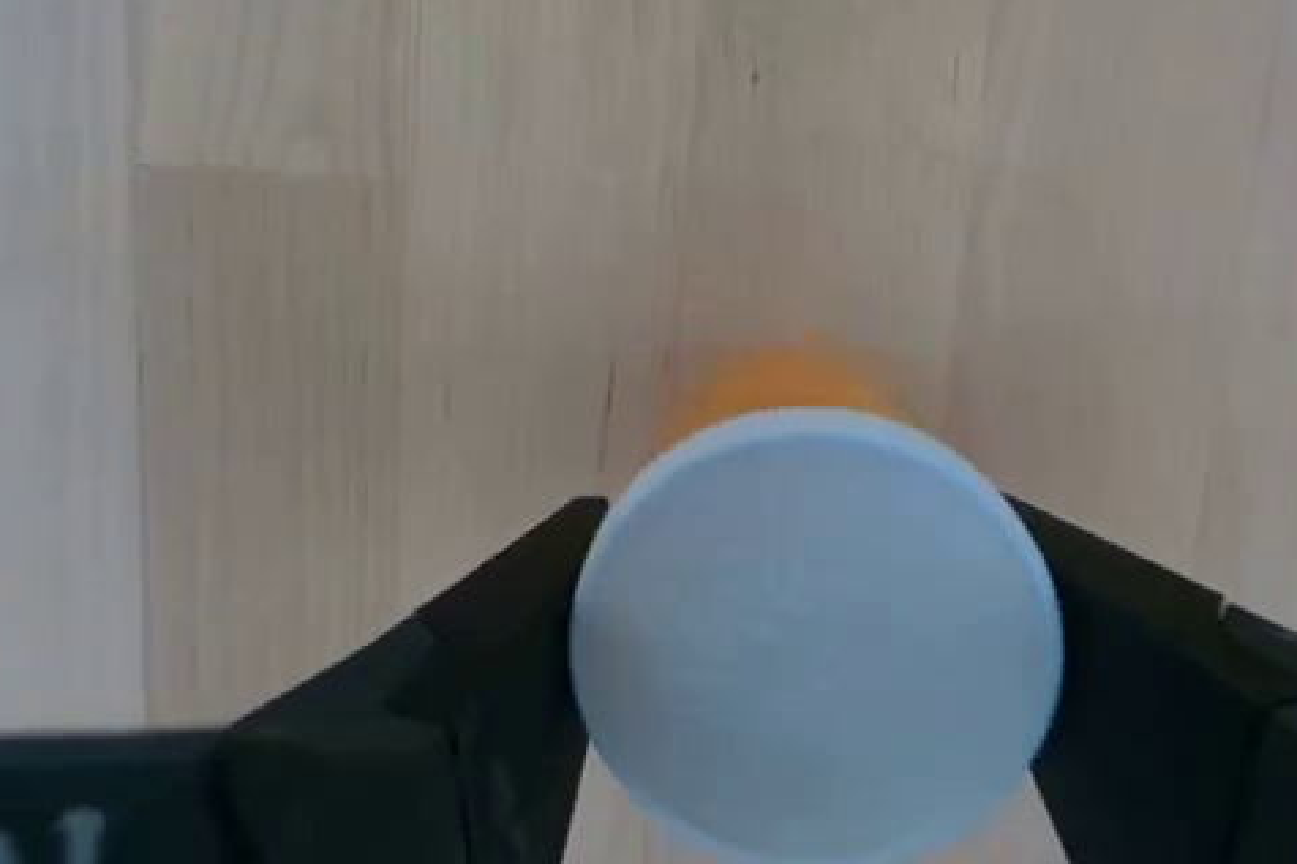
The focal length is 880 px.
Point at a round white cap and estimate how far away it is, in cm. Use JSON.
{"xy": [816, 625], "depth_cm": 7.4}
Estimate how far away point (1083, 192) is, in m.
0.143
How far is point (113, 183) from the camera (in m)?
0.148
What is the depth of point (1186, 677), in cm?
6.7
